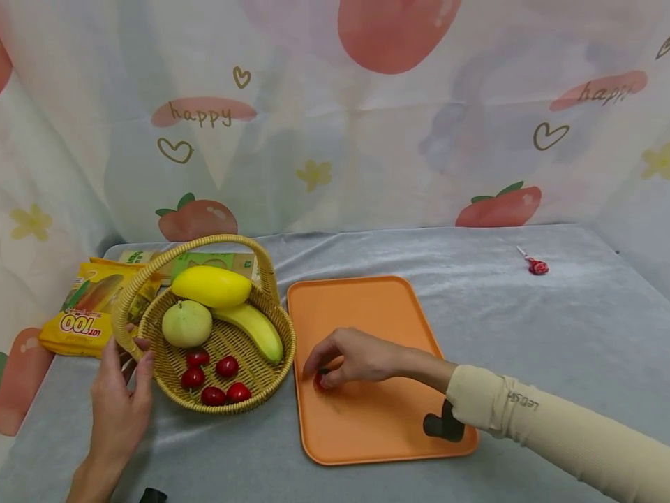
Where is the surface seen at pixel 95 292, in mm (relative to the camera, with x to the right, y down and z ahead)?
(-375, 72, 475)

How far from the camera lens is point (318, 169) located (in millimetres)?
583

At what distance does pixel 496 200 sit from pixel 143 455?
0.744 meters

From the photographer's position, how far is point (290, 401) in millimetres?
458

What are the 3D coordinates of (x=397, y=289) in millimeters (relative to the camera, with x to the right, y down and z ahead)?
(105, 72, 607)

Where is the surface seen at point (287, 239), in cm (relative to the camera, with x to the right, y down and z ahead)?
(-10.0, -2.7, 69.4)

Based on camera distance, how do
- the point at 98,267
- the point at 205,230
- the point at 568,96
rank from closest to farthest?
the point at 98,267 < the point at 568,96 < the point at 205,230

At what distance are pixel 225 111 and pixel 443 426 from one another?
1.721ft

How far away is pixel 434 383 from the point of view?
14.82 inches

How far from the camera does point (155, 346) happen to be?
46.3cm

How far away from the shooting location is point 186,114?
0.473 meters

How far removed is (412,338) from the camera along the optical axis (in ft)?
1.783

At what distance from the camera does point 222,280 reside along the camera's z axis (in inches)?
19.08

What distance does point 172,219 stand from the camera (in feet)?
2.050

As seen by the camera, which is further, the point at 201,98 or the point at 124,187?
the point at 124,187

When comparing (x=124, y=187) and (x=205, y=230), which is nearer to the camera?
(x=124, y=187)

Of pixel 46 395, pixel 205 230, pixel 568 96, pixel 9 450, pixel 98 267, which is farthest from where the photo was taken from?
pixel 205 230

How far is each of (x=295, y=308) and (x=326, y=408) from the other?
0.179 meters

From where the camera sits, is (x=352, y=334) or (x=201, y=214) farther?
(x=201, y=214)

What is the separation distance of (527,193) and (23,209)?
2.878 feet

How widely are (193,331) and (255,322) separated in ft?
0.310

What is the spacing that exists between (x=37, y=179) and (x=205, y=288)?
1.100 ft

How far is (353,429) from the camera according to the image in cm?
44.3
